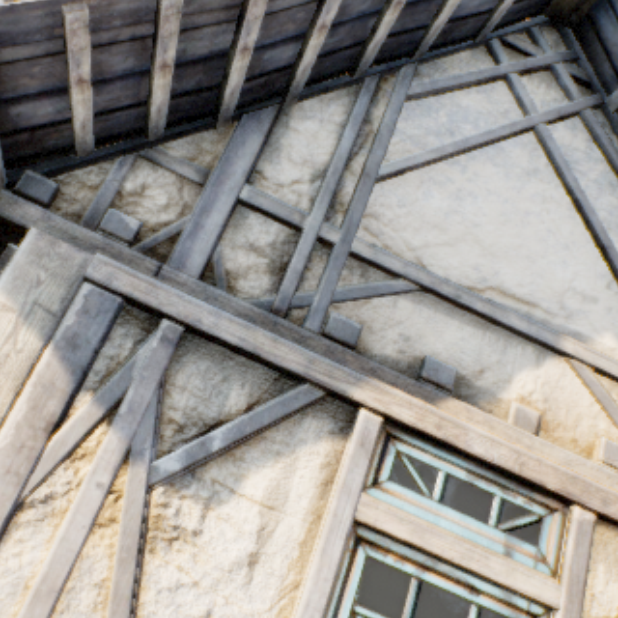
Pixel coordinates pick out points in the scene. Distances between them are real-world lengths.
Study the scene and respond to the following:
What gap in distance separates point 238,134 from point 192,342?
114 centimetres

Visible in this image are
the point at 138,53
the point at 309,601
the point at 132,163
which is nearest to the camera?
the point at 309,601

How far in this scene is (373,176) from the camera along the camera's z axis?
321 centimetres

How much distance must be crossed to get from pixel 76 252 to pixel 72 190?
1.26 feet

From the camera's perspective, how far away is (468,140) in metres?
3.52

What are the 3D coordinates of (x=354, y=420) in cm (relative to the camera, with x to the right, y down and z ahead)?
(17, 47, 258)

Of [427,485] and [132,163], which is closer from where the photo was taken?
[427,485]

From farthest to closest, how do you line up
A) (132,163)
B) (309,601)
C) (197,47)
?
(132,163)
(197,47)
(309,601)

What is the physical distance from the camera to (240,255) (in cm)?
284

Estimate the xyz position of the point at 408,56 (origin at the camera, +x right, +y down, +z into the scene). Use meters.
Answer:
(0.52, -1.37, 3.61)

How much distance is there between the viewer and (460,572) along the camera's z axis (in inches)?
97.4

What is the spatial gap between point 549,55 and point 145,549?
360 centimetres

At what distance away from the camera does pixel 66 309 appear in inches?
92.7

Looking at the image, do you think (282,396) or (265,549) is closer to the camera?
(265,549)

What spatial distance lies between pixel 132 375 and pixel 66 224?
29.7 inches

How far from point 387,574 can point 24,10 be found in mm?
2359

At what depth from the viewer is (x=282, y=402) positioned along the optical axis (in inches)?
97.4

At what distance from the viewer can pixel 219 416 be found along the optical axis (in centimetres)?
240

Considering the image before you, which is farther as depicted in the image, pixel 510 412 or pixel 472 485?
pixel 510 412

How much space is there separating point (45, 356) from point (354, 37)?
83.4 inches

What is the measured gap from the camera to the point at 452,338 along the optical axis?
3034 millimetres

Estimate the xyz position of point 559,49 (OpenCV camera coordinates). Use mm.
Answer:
(1478, -1556, 4106)

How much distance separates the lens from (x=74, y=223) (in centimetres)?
258
